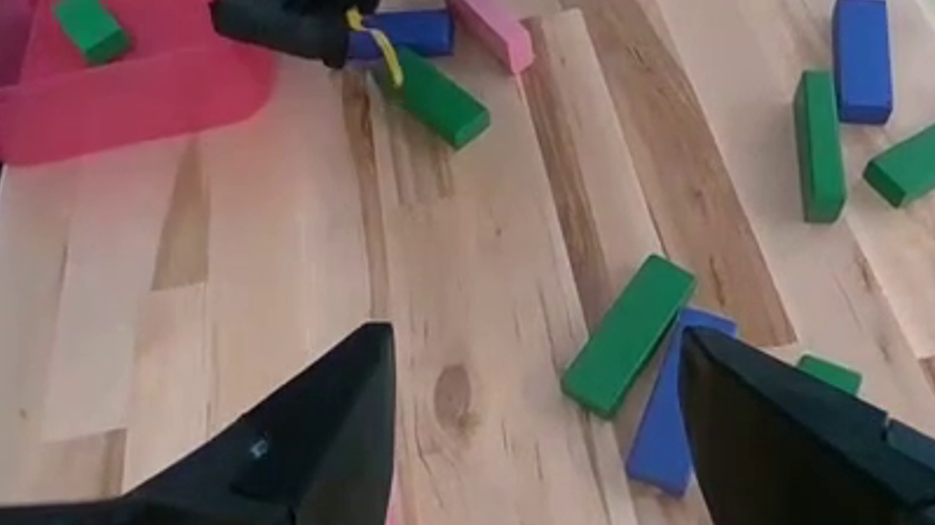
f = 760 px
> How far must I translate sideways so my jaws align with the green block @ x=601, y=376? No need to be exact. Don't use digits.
thirty-six millimetres right
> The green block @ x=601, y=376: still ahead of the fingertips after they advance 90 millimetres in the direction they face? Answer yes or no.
yes
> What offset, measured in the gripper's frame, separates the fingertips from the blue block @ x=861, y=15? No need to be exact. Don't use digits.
one hundred eighty-six millimetres right, nineteen millimetres up, three hundred twenty millimetres forward
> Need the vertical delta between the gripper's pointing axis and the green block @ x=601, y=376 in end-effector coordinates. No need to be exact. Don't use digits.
one hundred seventeen millimetres down
